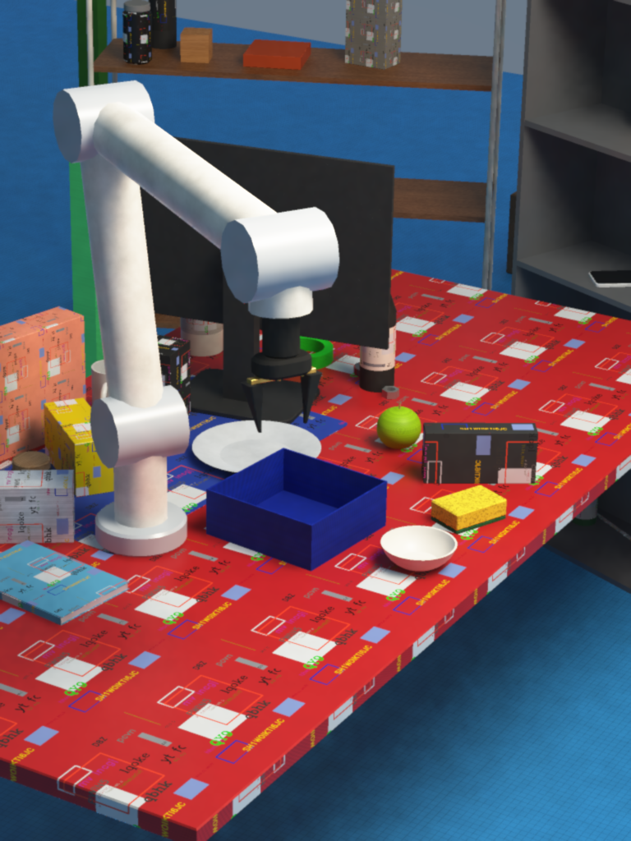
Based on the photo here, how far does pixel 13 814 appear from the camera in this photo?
3.778 metres

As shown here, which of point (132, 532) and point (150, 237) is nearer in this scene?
point (132, 532)

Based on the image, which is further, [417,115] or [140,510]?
[417,115]

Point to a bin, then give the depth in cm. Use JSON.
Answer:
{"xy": [300, 500], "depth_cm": 346.7}

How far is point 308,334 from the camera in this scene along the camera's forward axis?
3.730 meters

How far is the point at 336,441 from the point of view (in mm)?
3677

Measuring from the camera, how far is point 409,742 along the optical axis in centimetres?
400.4

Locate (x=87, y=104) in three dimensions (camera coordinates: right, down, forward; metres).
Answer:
(-0.314, -0.435, 3.129)

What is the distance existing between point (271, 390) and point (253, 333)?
0.455ft

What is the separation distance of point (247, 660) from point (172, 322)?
2.082m

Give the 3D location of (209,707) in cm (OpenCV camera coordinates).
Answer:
(-13.5, 36.8, 291.2)

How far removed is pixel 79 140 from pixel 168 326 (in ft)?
6.217

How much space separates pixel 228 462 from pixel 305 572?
380 millimetres

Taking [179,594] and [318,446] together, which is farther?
[318,446]

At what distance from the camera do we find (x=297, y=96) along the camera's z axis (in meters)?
7.807

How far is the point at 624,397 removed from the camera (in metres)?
3.865

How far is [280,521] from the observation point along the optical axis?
3265 millimetres

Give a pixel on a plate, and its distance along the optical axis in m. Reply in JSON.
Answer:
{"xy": [251, 445], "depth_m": 3.644}

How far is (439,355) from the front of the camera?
4.024 metres
